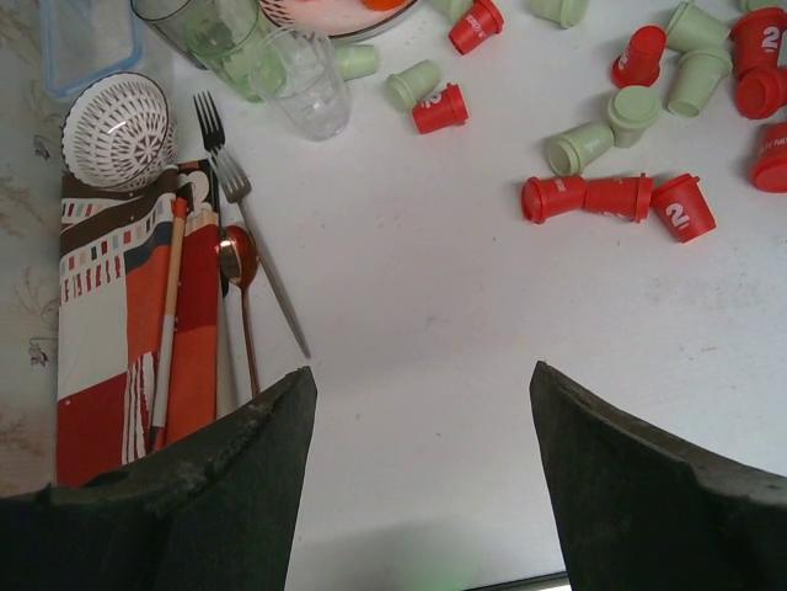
After turning this image 90 degrees to the left, is the cup at x=706, y=67 in the top or bottom half?
top
Suppose a tracker confused the two and placed the cup at x=706, y=67 at the fork at x=236, y=185's location. In the image, is its error toward the left or right?
left
If the robot kept only the right half of the image, would the fork at x=236, y=185 still be visible?
no
